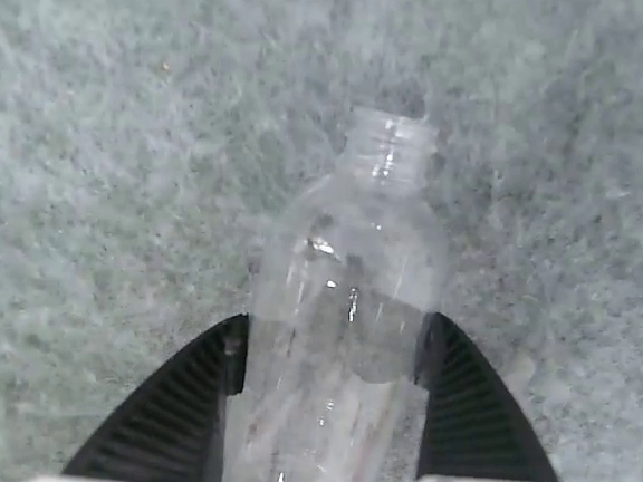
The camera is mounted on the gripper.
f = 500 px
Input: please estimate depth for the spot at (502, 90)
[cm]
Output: 12.6
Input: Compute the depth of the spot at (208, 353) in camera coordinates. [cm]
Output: 11.3
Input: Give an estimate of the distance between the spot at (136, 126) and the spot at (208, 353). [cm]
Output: 5.8
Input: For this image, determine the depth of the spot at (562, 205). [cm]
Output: 13.6
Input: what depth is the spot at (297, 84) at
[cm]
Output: 12.3
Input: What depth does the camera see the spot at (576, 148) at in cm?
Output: 13.1
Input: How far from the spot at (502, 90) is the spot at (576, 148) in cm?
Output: 2.6
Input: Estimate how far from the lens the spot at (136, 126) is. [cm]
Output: 12.5
